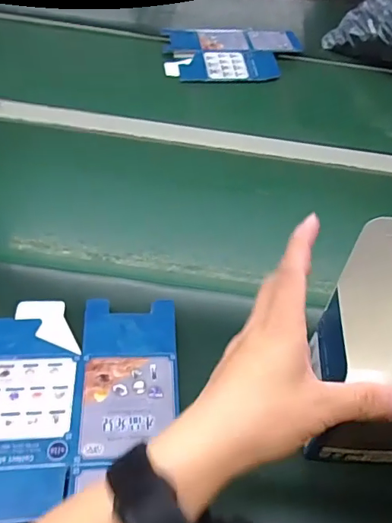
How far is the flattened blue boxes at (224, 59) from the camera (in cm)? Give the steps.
Endpoints: (163, 52), (301, 52)
True span ~ 23.4 cm
Apparent span = 301 - 163 = 138 px
Focal length ~ 480 px
Distance = focal length * true span / apparent span = 480 * 23.4 / 138 = 81.4 cm
